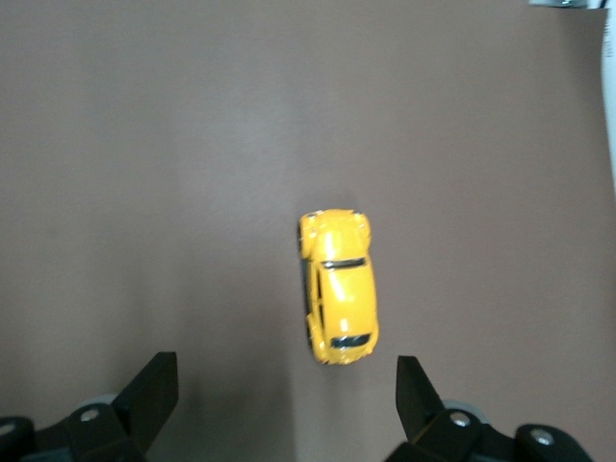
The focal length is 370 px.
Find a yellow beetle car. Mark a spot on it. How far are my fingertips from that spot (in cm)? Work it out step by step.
Where the fingertips would meet: at (287, 376), depth ≈ 16.4 cm
Yellow beetle car: at (332, 236), depth ≈ 23.9 cm
Ahead = object depth − fingertip depth = 23.9 − 16.4 = 7.5 cm
Right of the fingertips ≈ 2.4 cm
Down from the fingertips ≈ -6.1 cm
Straight-line distance = √(ahead² + right² + down²) = √(7.5² + 2.4² + (-6.1)²) = 10.0 cm
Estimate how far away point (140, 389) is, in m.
0.119
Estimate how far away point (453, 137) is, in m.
0.294
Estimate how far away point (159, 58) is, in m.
0.257
